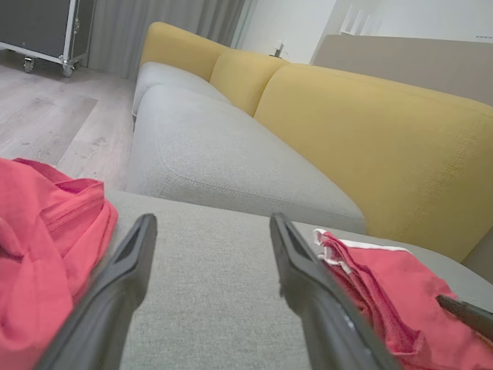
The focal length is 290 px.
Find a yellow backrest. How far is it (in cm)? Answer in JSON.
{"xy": [420, 150], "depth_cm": 68.7}
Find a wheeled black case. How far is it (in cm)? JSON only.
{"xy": [25, 10], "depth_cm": 191.8}
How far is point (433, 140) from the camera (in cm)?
66.6
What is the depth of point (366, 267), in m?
0.27
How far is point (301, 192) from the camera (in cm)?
66.4
